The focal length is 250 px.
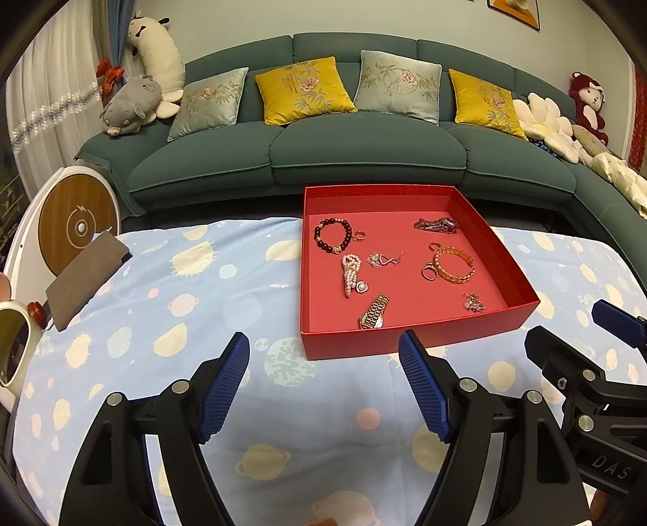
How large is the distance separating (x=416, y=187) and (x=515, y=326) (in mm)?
246

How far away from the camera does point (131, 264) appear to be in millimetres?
325

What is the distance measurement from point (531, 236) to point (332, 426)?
17.18 inches

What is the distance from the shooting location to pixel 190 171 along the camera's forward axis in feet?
2.63

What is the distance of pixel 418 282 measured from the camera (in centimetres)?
27.8

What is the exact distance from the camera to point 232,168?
798 mm

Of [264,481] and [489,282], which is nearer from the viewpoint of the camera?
[264,481]

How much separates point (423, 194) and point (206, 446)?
16.75 inches

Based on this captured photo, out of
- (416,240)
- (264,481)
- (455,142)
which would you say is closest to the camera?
(264,481)

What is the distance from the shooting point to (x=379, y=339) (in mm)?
196

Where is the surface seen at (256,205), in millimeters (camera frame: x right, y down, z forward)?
(-340, -330, 1190)

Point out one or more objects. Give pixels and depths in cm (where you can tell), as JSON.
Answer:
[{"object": "dark bead bracelet", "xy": [333, 235]}, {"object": "gold watch", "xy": [374, 312], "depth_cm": 23.5}, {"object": "green sofa", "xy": [364, 162], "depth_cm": 76.8}, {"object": "red tray", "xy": [411, 307], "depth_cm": 25.5}, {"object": "dark chain", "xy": [437, 225]}, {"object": "gold bangle", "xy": [454, 265]}]

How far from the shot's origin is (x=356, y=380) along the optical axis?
203 mm

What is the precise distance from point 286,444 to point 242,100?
4.632 feet

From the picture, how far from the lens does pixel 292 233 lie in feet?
1.16

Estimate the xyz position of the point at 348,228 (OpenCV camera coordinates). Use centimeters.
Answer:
(3.3, -6.1, 34.7)

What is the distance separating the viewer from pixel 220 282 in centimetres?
29.3
